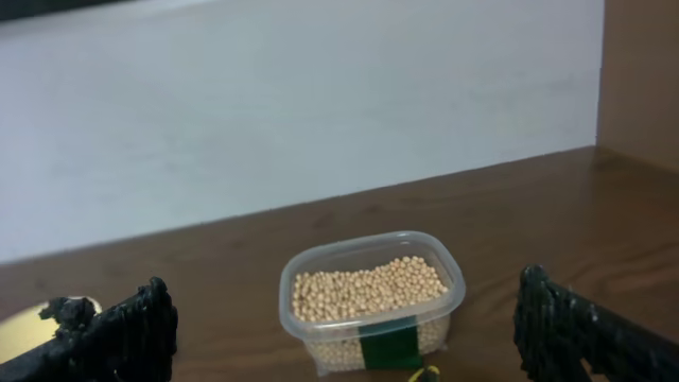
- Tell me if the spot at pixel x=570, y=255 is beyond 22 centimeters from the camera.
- Yes.
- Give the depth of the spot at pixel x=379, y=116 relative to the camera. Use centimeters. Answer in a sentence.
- In camera coordinates, the spot at pixel x=379, y=116 has a depth of 60.3 centimeters.
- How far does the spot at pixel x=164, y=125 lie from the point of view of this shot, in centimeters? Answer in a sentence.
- In this image, the depth of the spot at pixel x=164, y=125 is roughly 56.9 centimeters.
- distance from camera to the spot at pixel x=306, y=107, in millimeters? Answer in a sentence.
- In camera coordinates, the spot at pixel x=306, y=107 has a depth of 583 millimeters.
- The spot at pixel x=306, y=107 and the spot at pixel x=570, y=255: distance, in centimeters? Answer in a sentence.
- The actual distance between the spot at pixel x=306, y=107 and the spot at pixel x=570, y=255 is close to 42.9 centimeters.
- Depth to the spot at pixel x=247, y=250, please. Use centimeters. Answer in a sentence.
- The camera sees the spot at pixel x=247, y=250 at a depth of 52.8 centimeters.
